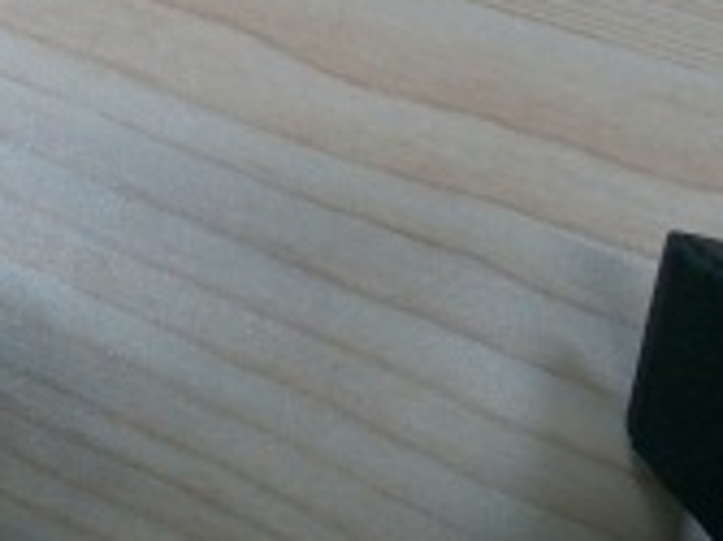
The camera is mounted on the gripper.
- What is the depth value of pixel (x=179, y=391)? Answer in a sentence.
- Pixel (x=179, y=391) appears at a camera distance of 0.10 m.
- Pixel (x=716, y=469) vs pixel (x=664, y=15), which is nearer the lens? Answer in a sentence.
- Depth-wise, of pixel (x=716, y=469) and pixel (x=664, y=15), the nearer is pixel (x=716, y=469).
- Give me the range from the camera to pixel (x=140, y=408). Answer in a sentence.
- Along the camera's viewing axis, pixel (x=140, y=408) is 0.10 m out.
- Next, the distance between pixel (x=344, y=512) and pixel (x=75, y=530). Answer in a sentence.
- A straight line from pixel (x=344, y=512) to pixel (x=75, y=530) would be 0.03 m long.
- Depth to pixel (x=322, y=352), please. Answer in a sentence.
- The camera is separated from pixel (x=322, y=352) by 0.11 m.
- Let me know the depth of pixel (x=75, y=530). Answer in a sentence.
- The estimated depth of pixel (x=75, y=530) from the camera is 0.09 m.
